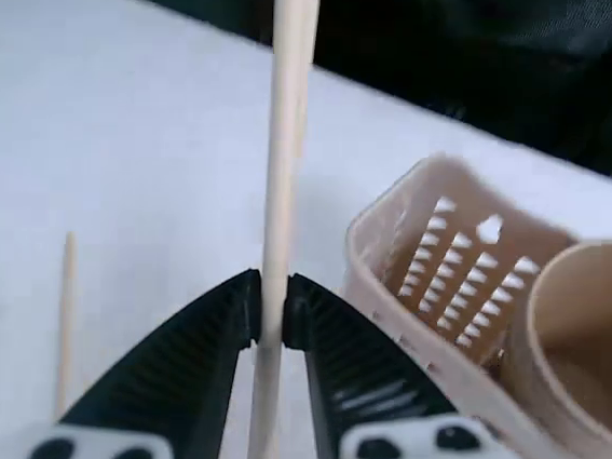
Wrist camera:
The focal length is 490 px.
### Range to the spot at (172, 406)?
85 millimetres.

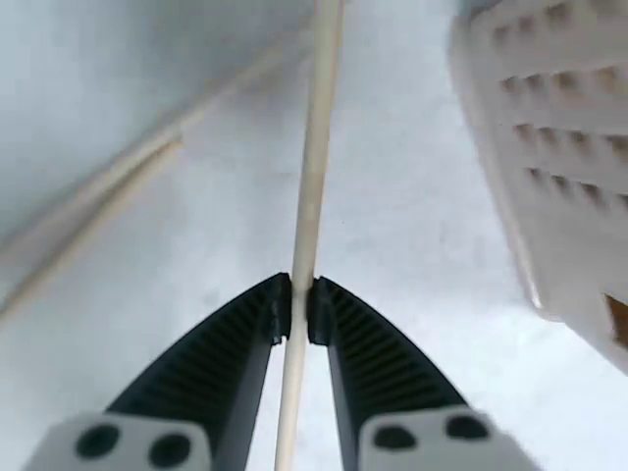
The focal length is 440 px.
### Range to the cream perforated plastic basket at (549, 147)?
135 millimetres.

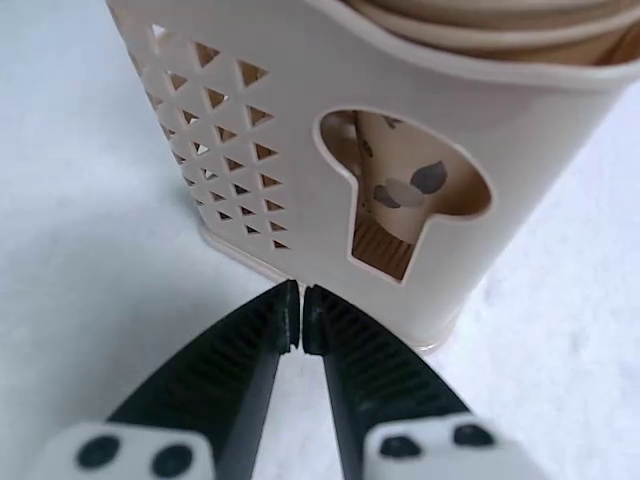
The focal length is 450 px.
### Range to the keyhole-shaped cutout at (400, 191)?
135 millimetres.

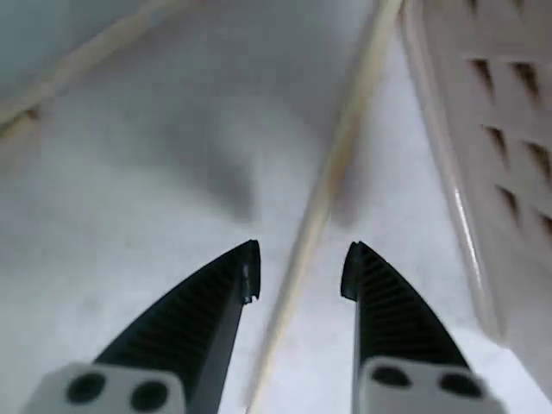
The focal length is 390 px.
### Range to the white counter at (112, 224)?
135 millimetres.

